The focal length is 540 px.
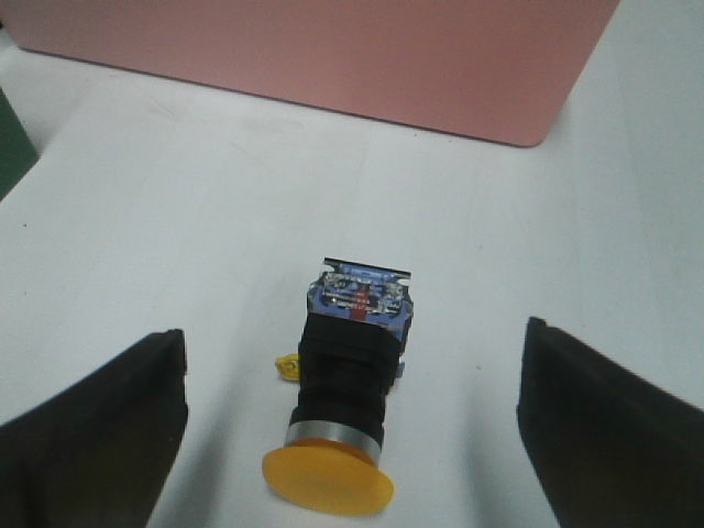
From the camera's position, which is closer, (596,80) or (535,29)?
(535,29)

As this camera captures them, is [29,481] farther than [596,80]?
No

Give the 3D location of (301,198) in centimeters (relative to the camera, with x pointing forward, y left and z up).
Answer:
(25.0, 2.4, 1.9)

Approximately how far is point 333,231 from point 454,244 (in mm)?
54

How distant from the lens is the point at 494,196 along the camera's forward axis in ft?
0.84

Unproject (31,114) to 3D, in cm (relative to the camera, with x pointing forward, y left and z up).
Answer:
(27.5, 16.3, 6.3)

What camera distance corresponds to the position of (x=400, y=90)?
262 millimetres

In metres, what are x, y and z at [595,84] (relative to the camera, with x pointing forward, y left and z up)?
(0.315, -0.140, 0.090)

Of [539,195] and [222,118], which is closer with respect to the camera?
[539,195]

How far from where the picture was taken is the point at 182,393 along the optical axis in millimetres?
106

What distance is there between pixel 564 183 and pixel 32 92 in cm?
27.7

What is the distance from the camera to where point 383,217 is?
24.6 cm

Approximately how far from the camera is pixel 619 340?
213 mm

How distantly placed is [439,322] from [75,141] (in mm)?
195

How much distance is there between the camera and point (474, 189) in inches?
10.18

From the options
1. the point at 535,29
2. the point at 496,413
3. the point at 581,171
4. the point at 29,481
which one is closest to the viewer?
the point at 29,481

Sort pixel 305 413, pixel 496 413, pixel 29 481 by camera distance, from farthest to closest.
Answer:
pixel 496 413
pixel 305 413
pixel 29 481

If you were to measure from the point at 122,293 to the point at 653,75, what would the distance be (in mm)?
314

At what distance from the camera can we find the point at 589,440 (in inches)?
3.37

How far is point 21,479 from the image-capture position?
0.06 meters

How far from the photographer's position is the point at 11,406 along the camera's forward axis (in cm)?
18.5

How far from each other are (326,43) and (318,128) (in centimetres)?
4.4

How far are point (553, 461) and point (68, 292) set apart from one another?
0.19m
